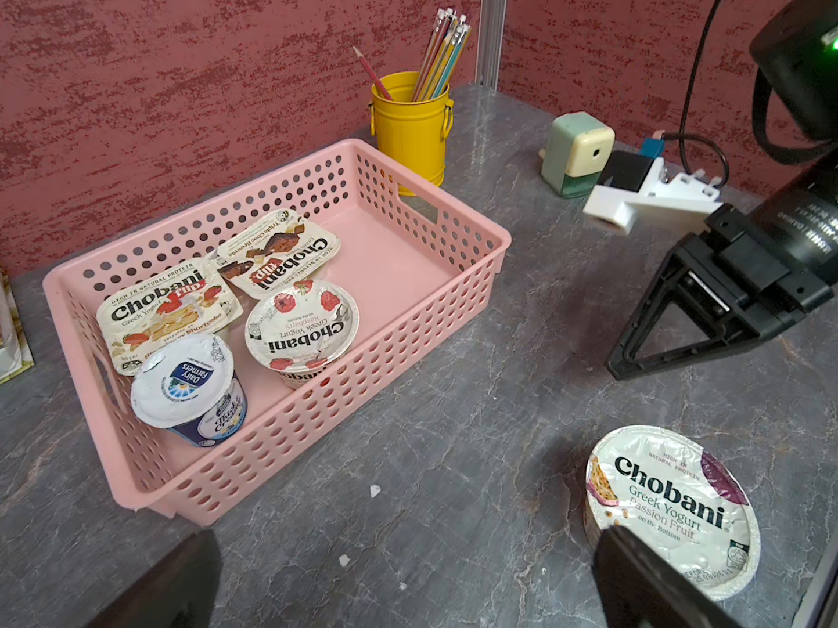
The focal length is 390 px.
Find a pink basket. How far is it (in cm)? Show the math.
Position in the image: (313, 432)
Endpoints: (85, 417), (507, 230)
Span in the image = √((507 − 85)² + (417 − 230)²) = 462 px
True span ≈ 34.7 cm
Distance from the camera = focal length × true span ÷ span in the image = 390 × 34.7 ÷ 462 = 29.3 cm
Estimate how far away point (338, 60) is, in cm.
60.6
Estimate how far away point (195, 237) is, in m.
0.407
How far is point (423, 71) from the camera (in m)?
0.473
